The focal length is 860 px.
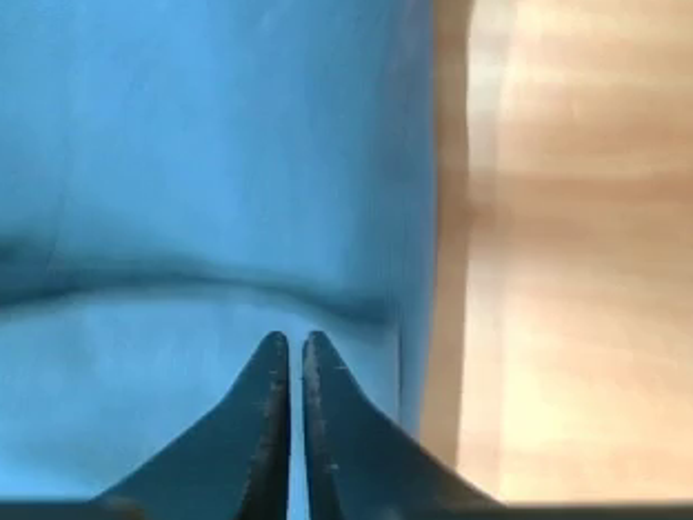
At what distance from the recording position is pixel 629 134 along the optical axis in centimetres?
14.4

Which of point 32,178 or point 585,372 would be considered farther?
point 32,178

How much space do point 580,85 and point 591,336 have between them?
4.7 centimetres

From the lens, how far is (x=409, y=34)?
14.6 centimetres

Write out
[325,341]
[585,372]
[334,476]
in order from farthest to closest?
[585,372]
[325,341]
[334,476]

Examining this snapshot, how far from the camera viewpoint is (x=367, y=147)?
0.511 feet

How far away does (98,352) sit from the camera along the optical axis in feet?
0.64

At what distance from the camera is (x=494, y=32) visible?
146mm

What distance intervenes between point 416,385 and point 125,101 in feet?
0.27

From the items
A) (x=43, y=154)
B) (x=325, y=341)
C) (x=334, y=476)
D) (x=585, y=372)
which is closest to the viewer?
(x=334, y=476)

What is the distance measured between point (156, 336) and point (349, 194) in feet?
0.19

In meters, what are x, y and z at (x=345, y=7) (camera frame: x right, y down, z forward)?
(0.000, -0.043, 0.147)

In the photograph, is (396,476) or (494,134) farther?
(494,134)

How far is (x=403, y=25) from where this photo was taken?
146mm

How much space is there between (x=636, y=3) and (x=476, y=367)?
75mm

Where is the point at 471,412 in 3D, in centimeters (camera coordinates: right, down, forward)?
(2.5, 3.1, 17.8)

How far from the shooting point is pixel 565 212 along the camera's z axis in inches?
6.03

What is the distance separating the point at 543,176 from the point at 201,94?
0.217ft

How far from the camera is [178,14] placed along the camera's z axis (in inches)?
6.34

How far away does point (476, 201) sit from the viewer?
15.9 cm

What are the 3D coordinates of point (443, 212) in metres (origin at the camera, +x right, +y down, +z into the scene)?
(0.018, -0.009, 0.163)

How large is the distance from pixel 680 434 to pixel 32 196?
144mm

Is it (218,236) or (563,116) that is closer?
(563,116)
